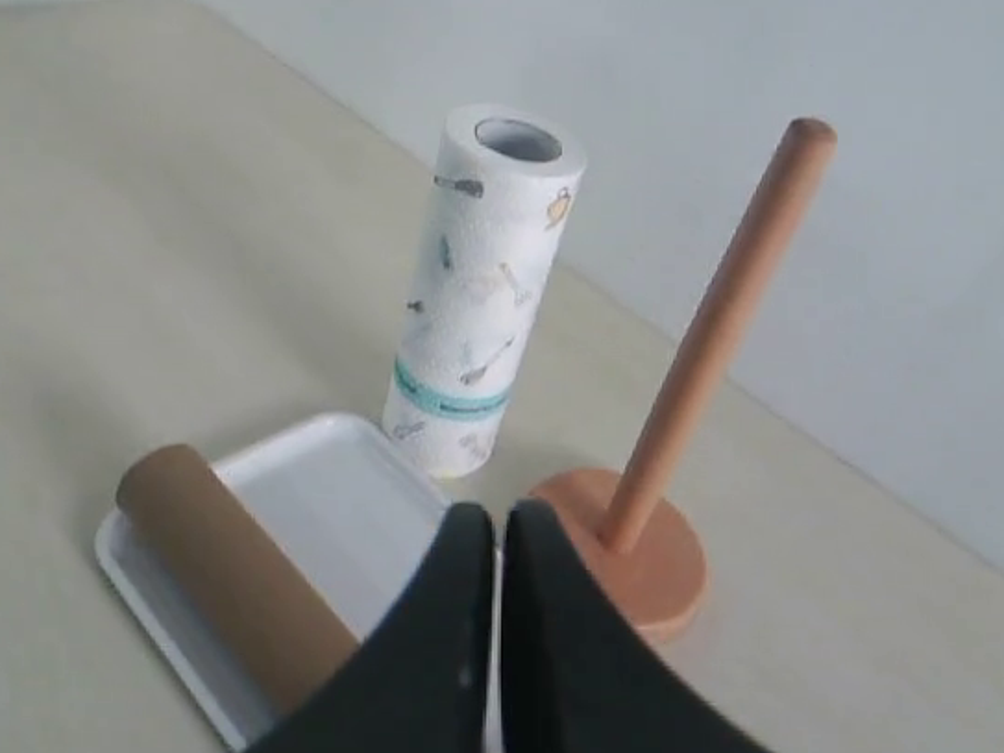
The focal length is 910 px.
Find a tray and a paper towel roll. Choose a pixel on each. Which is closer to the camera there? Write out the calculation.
Tray: at (324, 483), depth ≈ 60.2 cm
Paper towel roll: at (509, 167), depth ≈ 48.6 cm
Compare the depths: 48.6 < 60.2
Closer: paper towel roll
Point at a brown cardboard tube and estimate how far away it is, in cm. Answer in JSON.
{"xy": [287, 639], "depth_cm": 44.4}
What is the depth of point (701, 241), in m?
0.785
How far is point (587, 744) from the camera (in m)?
0.066
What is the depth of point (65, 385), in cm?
60.8
